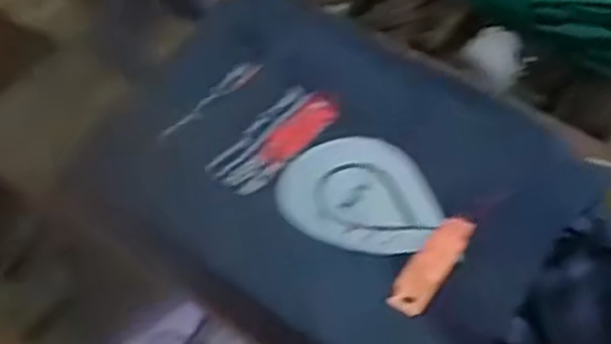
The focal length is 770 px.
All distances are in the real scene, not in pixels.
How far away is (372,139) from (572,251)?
24.2 centimetres

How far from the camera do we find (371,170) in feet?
2.509

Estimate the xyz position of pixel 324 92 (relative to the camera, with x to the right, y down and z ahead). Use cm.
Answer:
(2.3, -8.5, 83.1)

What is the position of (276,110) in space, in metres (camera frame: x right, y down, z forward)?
(-0.029, -0.065, 0.835)

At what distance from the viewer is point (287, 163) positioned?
78.7 cm

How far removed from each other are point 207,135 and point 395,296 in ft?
0.926

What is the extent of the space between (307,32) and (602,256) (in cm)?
40.4

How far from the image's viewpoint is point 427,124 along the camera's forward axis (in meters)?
0.770

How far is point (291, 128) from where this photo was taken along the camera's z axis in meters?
0.809

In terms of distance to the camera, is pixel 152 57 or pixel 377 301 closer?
pixel 377 301

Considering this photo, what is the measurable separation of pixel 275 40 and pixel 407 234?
0.283m

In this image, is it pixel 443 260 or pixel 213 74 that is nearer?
pixel 443 260

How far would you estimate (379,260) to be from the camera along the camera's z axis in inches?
26.90

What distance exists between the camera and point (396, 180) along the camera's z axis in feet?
2.473

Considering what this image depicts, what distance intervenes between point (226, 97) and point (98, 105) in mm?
136

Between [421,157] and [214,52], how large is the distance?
0.869ft

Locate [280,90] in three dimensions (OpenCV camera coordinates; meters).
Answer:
(-0.025, -0.088, 0.849)

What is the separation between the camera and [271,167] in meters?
0.786

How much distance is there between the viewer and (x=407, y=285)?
2.206 feet

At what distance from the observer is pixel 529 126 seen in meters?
0.727
